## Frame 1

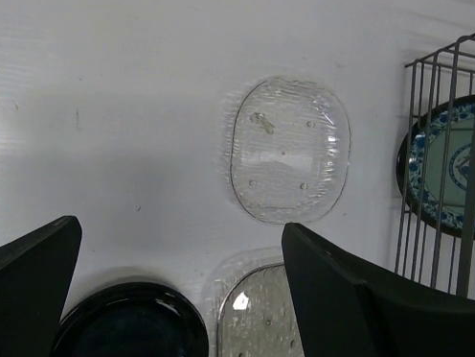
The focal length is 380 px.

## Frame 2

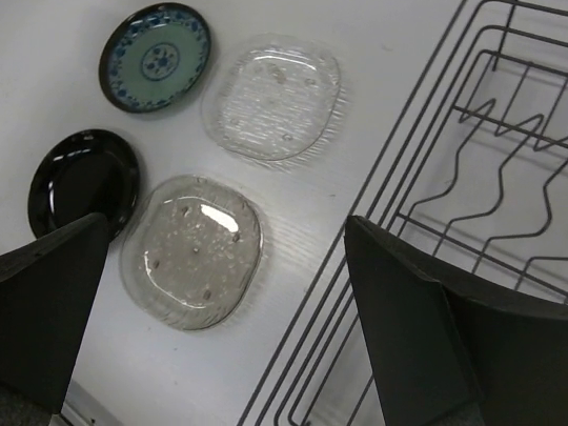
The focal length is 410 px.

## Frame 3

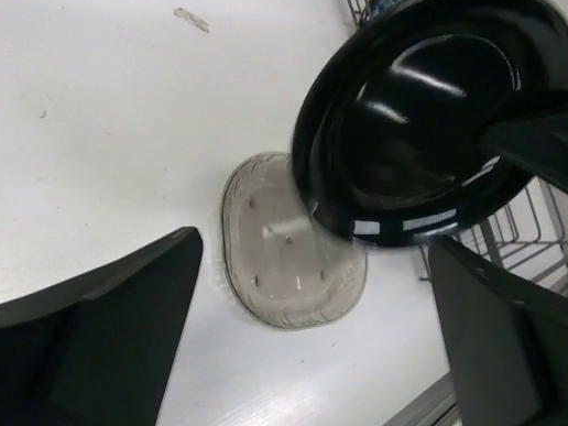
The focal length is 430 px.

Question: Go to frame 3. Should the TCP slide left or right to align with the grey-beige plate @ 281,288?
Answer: The grey-beige plate @ 281,288? left.

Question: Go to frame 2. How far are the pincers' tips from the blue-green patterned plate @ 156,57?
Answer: Roughly 40.3cm.

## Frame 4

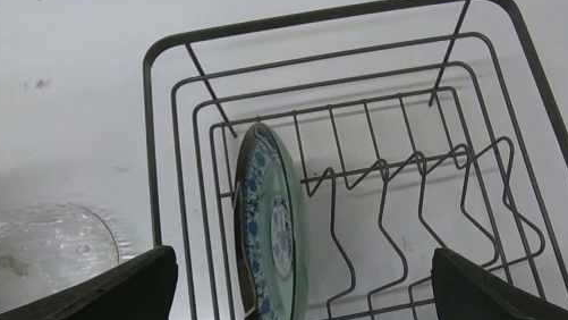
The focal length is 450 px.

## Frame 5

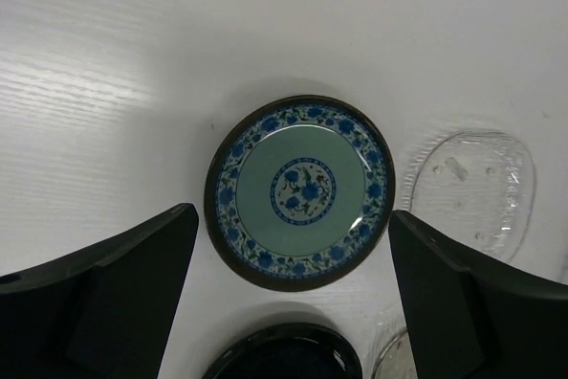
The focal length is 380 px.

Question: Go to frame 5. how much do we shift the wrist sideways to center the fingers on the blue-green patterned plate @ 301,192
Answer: 0.2cm to the right.

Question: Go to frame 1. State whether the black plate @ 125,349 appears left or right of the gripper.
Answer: Left for the black plate @ 125,349.

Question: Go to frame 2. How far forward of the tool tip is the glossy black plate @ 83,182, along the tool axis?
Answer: Estimated 21.6cm.

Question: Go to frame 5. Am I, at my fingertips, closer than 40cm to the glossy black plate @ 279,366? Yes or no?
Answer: yes

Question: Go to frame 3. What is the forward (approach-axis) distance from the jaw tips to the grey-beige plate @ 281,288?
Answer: The grey-beige plate @ 281,288 is 8.0cm ahead.

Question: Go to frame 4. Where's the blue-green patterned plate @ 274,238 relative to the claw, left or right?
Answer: That's left.

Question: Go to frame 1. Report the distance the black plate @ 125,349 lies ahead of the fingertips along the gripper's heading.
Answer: About 1.5cm, forward only.

